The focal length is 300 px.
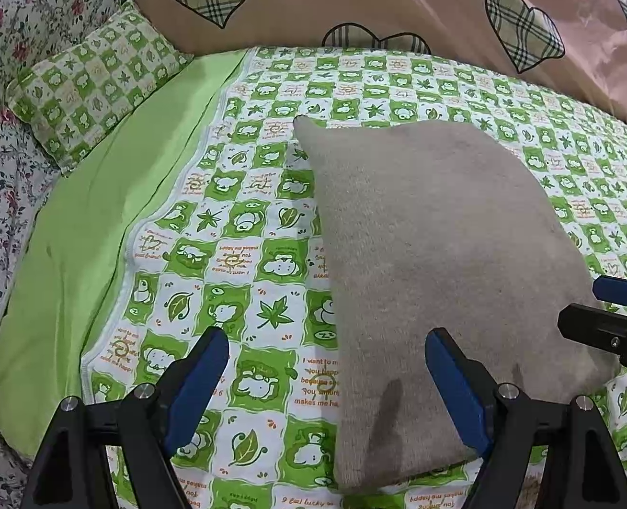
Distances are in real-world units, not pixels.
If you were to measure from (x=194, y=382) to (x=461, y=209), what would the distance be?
0.626ft

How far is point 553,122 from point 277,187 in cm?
46.2

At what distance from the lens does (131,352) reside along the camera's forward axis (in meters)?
0.191

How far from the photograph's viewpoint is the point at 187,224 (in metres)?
0.270

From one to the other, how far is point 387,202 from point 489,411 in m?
0.147

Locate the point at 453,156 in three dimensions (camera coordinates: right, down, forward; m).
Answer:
(0.126, -0.089, 0.235)

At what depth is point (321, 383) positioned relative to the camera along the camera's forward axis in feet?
0.588

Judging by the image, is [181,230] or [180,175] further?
[180,175]

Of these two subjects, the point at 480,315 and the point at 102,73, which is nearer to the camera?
the point at 480,315

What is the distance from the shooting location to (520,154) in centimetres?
32.7

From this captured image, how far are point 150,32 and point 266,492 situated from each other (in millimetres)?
704

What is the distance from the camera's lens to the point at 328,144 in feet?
0.774

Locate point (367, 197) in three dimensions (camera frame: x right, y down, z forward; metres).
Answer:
(0.035, -0.038, 0.191)

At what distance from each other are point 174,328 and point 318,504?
16.1 cm

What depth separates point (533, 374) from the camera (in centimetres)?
13.7

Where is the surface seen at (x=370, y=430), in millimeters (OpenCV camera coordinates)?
(28, 90, 131)

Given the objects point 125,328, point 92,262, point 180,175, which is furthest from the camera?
point 180,175

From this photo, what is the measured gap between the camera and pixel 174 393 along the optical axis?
0.074 meters

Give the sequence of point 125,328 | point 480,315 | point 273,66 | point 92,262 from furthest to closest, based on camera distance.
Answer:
point 273,66
point 92,262
point 125,328
point 480,315

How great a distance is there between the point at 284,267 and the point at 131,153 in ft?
1.010

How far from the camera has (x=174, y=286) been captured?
0.222m

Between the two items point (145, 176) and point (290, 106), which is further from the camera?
point (290, 106)

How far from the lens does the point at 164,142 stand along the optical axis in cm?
35.7
